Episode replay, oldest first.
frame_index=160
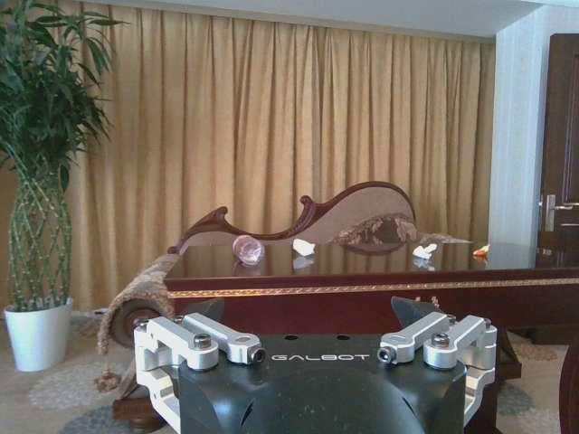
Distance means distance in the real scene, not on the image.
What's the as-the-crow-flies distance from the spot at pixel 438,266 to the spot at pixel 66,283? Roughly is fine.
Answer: 2.1 m
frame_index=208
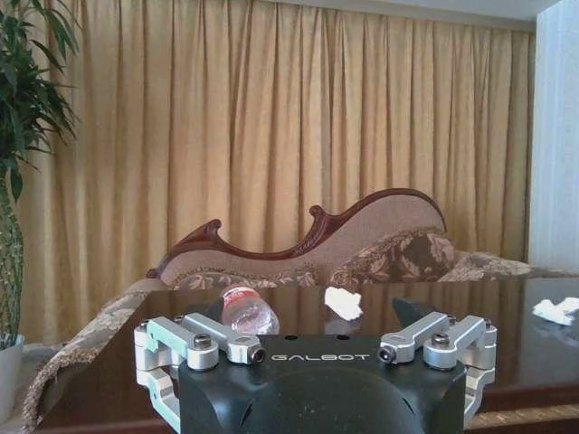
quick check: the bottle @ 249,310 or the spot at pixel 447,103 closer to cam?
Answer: The bottle @ 249,310
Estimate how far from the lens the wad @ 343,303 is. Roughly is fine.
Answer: 0.6 m
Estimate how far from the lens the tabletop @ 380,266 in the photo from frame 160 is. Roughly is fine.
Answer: 0.9 m
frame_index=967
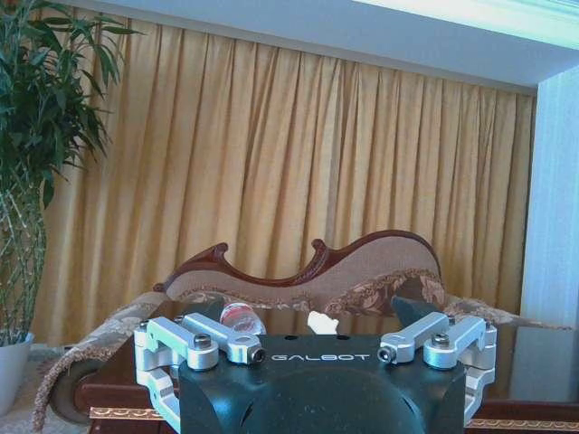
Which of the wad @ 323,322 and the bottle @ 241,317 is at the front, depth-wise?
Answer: The bottle
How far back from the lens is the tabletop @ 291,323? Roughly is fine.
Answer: 0.8 m
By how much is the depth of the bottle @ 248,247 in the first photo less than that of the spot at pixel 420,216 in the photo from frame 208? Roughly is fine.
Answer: 1.2 m
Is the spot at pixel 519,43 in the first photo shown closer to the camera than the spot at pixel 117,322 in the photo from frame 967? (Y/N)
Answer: N
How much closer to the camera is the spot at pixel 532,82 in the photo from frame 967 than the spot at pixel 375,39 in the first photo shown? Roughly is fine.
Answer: 0.4 m
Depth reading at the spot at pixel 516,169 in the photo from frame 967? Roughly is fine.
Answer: 3.0 m
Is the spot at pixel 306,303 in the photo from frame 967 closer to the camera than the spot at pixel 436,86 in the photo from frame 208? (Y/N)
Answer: Y
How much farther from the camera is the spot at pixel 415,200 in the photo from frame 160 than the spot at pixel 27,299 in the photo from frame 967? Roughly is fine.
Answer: 1.4 m
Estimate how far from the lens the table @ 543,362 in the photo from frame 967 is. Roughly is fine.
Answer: 0.7 m
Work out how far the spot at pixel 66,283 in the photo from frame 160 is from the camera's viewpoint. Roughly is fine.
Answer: 2.1 m
